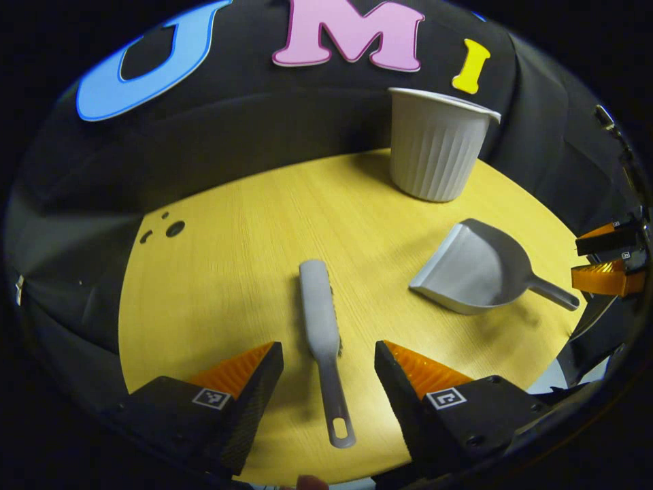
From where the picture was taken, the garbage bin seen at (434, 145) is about 275 mm away.
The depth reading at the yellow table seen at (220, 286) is 266 mm.
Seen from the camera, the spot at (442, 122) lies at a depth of 235 mm.
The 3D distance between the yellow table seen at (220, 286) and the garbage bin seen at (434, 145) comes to 391 mm.
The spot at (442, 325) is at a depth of 222 mm.
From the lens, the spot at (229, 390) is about 71 mm away.
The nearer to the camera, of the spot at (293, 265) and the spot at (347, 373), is the spot at (347, 373).
